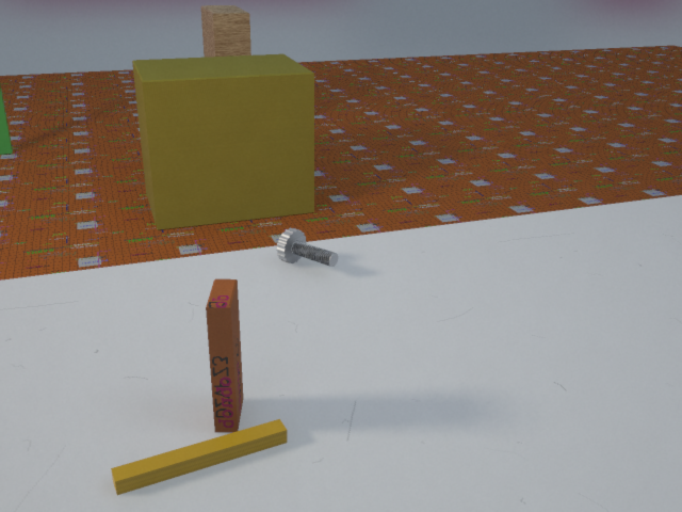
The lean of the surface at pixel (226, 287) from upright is 90 degrees.
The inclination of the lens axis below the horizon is 25 degrees.
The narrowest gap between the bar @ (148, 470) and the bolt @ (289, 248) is 6 inches.
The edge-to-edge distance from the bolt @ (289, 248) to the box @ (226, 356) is 6 inches.
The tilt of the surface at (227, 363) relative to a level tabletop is 90 degrees.
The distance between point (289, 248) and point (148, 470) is 9 inches.
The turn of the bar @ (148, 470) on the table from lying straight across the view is 27 degrees.
